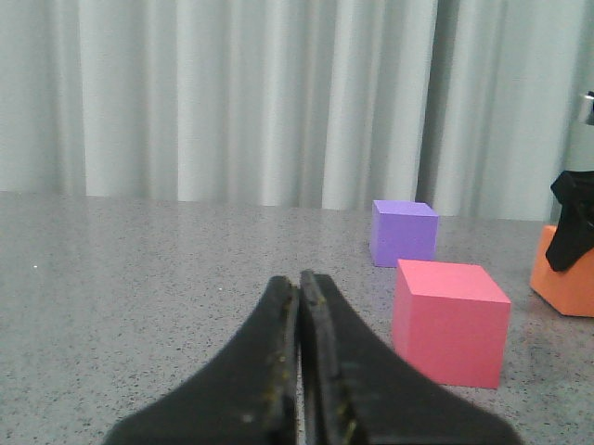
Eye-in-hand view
In this image, the depth of the spot at (84, 72) is roughly 0.673 m.
The spot at (459, 37) sits 0.658 m from the camera.
The camera depth at the spot at (86, 203) is 0.686 m.
Relative to the camera, the spot at (419, 139) sits at a depth of 0.694 m.
The depth of the spot at (42, 166) is 0.741 m.
A straight line from the spot at (42, 166) to the spot at (419, 139) would be 0.600 m long.
Measured point to point, the spot at (225, 203) and the spot at (86, 203) are 0.204 m apart.
